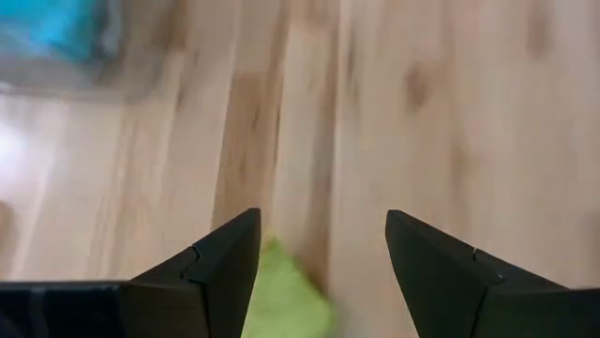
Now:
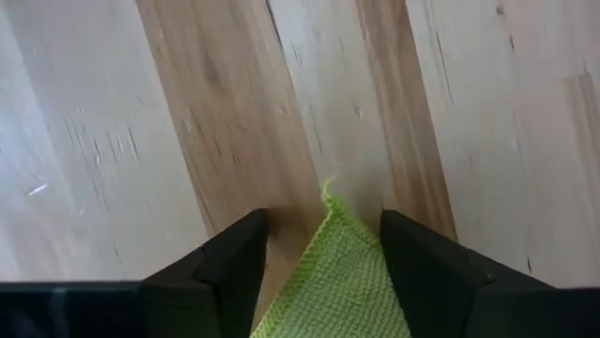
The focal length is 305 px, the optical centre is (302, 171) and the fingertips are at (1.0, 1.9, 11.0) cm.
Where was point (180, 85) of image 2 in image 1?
[228, 170]
